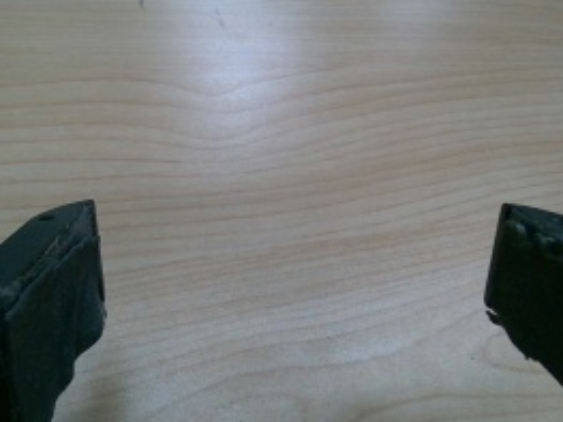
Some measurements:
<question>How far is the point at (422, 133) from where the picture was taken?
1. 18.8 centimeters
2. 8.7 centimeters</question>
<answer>1.</answer>
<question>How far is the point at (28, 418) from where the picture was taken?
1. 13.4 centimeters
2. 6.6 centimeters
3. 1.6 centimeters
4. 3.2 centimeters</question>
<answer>2.</answer>
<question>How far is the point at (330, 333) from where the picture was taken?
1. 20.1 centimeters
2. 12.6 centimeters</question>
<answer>2.</answer>
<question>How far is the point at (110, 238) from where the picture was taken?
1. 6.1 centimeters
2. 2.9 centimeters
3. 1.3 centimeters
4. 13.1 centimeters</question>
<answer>4.</answer>
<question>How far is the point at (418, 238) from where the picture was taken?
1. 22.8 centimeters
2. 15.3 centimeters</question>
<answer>2.</answer>
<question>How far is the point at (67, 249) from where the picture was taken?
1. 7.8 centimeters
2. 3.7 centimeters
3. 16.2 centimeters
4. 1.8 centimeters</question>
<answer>1.</answer>
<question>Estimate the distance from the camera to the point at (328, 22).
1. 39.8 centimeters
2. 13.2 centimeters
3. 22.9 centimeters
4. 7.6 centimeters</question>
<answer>3.</answer>
